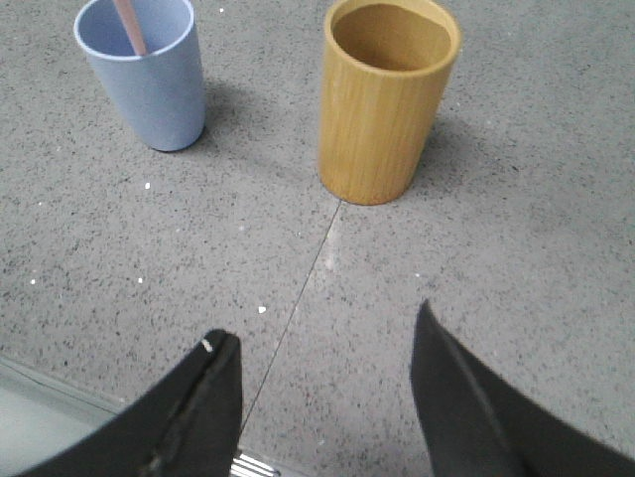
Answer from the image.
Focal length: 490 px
The depth of the surface at x=40, y=282 is 0.34 metres.
The depth of the surface at x=363, y=399 is 0.31 metres.
The depth of the surface at x=253, y=244 is 0.36 metres.
The depth of the surface at x=467, y=401 is 0.08 metres.
The depth of the surface at x=299, y=153 is 0.41 metres.
The depth of the surface at x=188, y=349 is 0.32 metres.
The surface at x=612, y=31 sits 0.50 metres from the camera.
